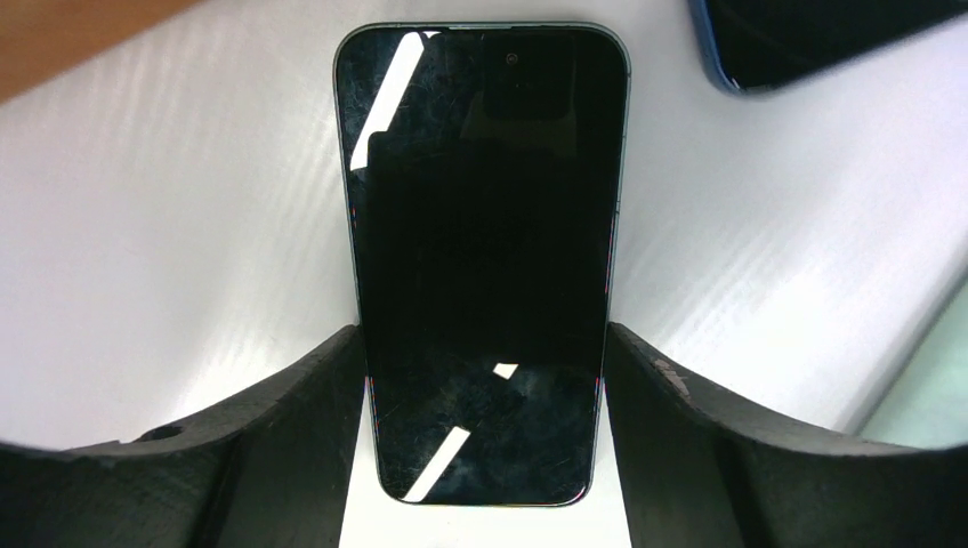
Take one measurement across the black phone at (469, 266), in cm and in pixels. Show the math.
Physical size ~ 7.0 cm
Edge pixels: (355, 266), (611, 266)
Size in the image = 611 - 355 = 256 px
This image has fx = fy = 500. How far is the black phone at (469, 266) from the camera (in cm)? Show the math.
Depth = focal length * physical size / size in the image = 500 * 7.0 / 256 = 13.7 cm
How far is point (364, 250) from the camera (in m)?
0.13
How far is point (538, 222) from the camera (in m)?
0.13
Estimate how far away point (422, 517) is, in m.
0.18
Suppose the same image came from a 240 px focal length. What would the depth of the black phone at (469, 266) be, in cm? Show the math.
Depth = focal length * physical size / size in the image = 240 * 7.0 / 256 = 6.6 cm
